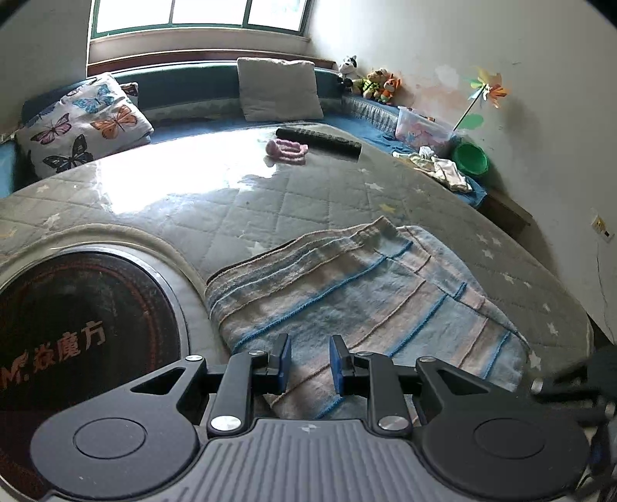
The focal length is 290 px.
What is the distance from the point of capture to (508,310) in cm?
27.9

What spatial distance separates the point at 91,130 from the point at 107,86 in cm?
31.7

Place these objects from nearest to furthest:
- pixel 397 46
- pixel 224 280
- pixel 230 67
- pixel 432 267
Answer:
pixel 224 280
pixel 432 267
pixel 230 67
pixel 397 46

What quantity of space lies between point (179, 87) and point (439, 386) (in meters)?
1.91

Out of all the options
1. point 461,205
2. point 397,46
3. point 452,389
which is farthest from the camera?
point 397,46

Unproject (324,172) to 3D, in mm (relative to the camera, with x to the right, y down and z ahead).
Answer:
(22, -155, 428)

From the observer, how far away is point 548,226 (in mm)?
1330

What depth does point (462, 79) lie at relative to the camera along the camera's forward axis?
1.43 m

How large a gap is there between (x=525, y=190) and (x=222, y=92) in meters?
2.05

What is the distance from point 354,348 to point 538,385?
196 millimetres

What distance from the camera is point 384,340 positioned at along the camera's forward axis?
0.20 metres

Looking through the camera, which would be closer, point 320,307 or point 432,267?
point 320,307

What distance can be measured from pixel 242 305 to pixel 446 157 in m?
1.89

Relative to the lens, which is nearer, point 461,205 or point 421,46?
point 461,205

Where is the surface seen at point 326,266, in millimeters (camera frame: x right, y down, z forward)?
(13, -4, 228)

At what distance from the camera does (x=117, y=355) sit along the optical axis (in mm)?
168

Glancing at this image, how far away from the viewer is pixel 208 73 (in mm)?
1405

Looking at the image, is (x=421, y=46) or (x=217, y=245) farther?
(x=421, y=46)

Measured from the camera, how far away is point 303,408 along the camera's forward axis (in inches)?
5.96

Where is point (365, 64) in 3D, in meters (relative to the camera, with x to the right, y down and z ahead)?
(0.482, -1.781, 1.965)

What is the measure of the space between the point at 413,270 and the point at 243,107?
72.15 inches

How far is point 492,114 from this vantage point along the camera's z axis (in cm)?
136.6

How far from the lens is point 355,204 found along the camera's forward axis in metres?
0.37
